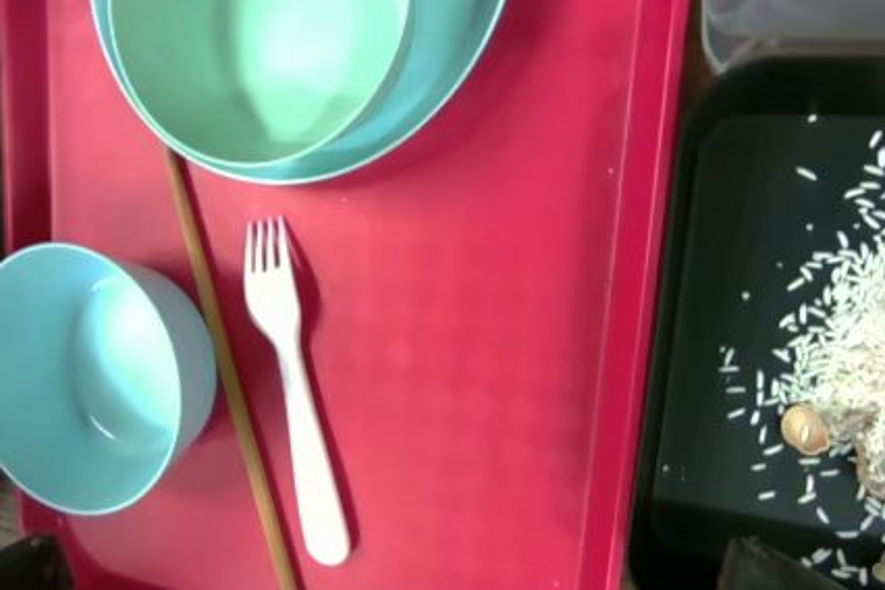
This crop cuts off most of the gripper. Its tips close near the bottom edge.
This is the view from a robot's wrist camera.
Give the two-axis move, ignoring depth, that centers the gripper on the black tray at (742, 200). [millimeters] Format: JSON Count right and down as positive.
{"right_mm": 124, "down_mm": -11}

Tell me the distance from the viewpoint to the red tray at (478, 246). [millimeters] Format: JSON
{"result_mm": 272}

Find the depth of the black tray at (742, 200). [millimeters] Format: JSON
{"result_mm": 239}

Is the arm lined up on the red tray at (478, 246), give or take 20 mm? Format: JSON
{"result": false}

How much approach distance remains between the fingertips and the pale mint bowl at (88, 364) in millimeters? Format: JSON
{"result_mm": 226}

